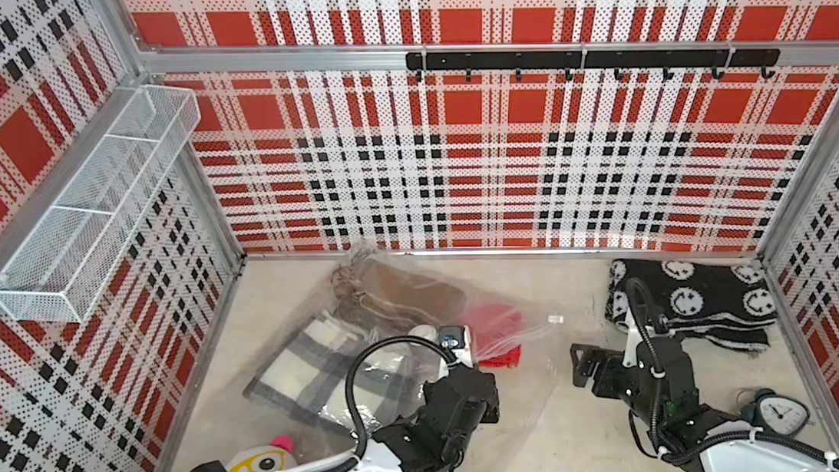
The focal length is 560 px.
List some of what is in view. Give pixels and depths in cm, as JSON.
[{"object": "brown plaid scarf", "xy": [365, 287], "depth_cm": 109.8}, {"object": "white wire mesh basket", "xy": [53, 276], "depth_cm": 69.3}]
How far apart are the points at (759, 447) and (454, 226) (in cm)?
81.5
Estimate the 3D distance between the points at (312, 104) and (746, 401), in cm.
92.3
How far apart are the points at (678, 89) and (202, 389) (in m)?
1.010
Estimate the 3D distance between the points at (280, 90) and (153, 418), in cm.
61.0
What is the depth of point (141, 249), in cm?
95.6
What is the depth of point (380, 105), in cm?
100.5
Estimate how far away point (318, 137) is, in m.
1.053
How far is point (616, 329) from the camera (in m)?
1.094
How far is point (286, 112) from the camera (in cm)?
101.0
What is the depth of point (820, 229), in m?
1.103
